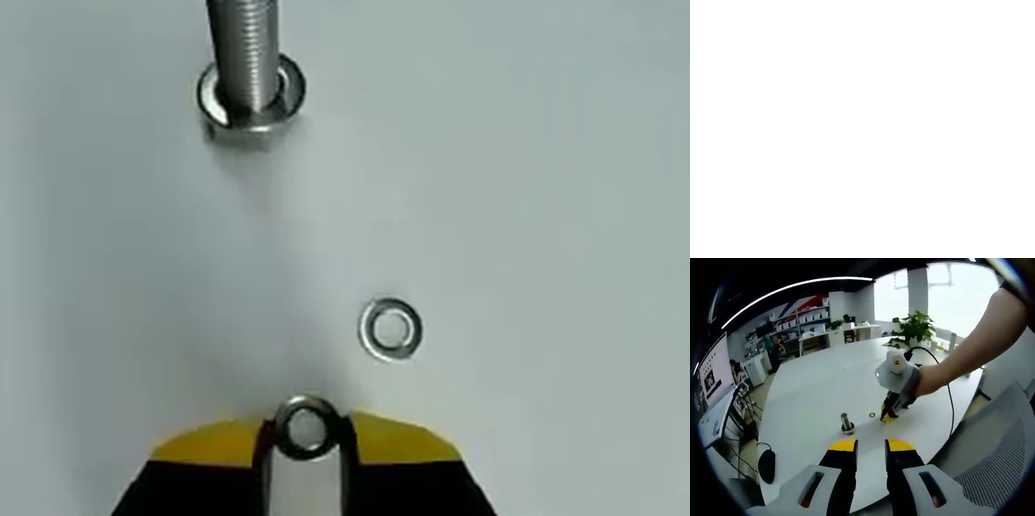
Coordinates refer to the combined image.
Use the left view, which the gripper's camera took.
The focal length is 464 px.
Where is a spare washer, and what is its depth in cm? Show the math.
Position in the image: (388, 331)
Edges: (389, 295), (389, 361)
Apparent span = 361 - 295 = 66 px
Real span ≈ 2.0 cm
Distance from the camera = focal length · real span / apparent span = 464 · 2.0 / 66 = 14.1 cm
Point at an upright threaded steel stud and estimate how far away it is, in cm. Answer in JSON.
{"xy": [244, 37], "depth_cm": 12.1}
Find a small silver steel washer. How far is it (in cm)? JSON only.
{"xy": [303, 429], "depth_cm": 12.3}
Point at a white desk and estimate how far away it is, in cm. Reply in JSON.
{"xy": [603, 130], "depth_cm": 16.8}
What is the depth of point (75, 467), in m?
0.116
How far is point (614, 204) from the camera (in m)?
0.153
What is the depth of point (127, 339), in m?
0.134
